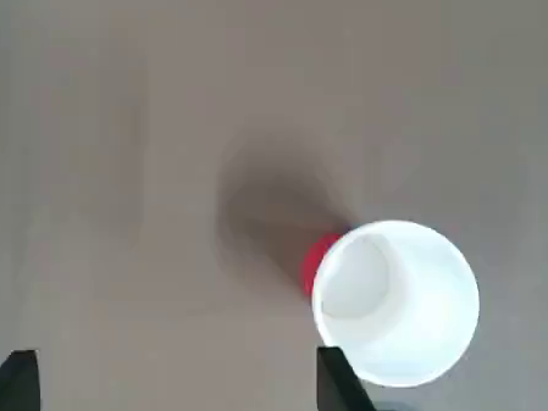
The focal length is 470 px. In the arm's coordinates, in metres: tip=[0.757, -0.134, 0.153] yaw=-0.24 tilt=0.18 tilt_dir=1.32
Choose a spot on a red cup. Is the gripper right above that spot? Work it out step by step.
Red cup: pixel (392, 299)
Going straight down, the gripper lands at: (194, 287)
Offset right in the picture ≈ 0.116 m
Offset up in the picture ≈ -0.004 m
Picture right, in the arm's axes = (cos(yaw), sin(yaw)) = (cos(-0.24), sin(-0.24)) = (0.971, -0.238)
Picture up, in the arm's axes = (-sin(yaw), cos(yaw)) = (0.238, 0.971)
Move = offset right × picture right + offset up × picture up = 0.116 × (0.971, -0.238) + (-0.004) × (0.238, 0.971) = (0.112, -0.031) m
New position = tip + move = (0.757, -0.134) + (0.112, -0.031) = (0.869, -0.165) m
Distance to move = √(0.112² + (-0.031)²) = 0.116 m
Lined up (within 0.02 m)? 0.116 ≥ 0.02, so no
